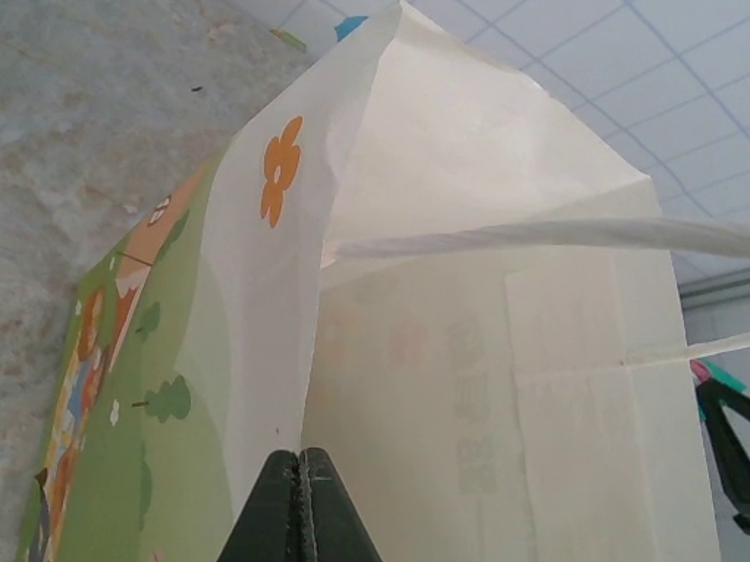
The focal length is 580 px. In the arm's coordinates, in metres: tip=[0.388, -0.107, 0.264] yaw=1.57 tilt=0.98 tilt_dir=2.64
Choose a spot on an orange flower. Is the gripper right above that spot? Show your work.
Orange flower: pixel (281, 160)
Going straight down, the gripper lands at: (231, 480)
Error right in the picture: about 0.000 m
Error up in the picture: about 0.063 m
Picture right, in the arm's axes = (cos(yaw), sin(yaw)) = (cos(1.57), sin(1.57)) = (0.001, 1.000)
Picture up, in the arm's axes = (-sin(yaw), cos(yaw)) = (-1.000, 0.001)
Move = error right * picture right + error up * picture up = 0.000 * (0.001, 1.000) + 0.063 * (-1.000, 0.001) = (-0.063, 0.000) m
Goal = tip + move = (0.388, -0.107) + (-0.063, 0.000) = (0.325, -0.107) m
Length of the move = sqrt((-0.063)^2 + 0.000^2) = 0.063 m
Lined up (within 0.02 m)? 0.063 >= 0.02, so no
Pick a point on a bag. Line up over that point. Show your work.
Bag: pixel (499, 407)
Going straight down, the gripper lands at: (231, 480)
Error right in the picture: about 0.122 m
Error up in the picture: about 0.024 m
Picture right, in the arm's axes = (cos(yaw), sin(yaw)) = (cos(1.57), sin(1.57)) = (0.001, 1.000)
Picture up, in the arm's axes = (-sin(yaw), cos(yaw)) = (-1.000, 0.001)
Move = error right * picture right + error up * picture up = 0.122 * (0.001, 1.000) + 0.024 * (-1.000, 0.001) = (-0.024, 0.122) m
Goal = tip + move = (0.388, -0.107) + (-0.024, 0.122) = (0.364, 0.015) m
Length of the move = sqrt((-0.024)^2 + 0.122^2) = 0.124 m
Lined up before the move (within 0.02 m)? 0.124 >= 0.02, so no
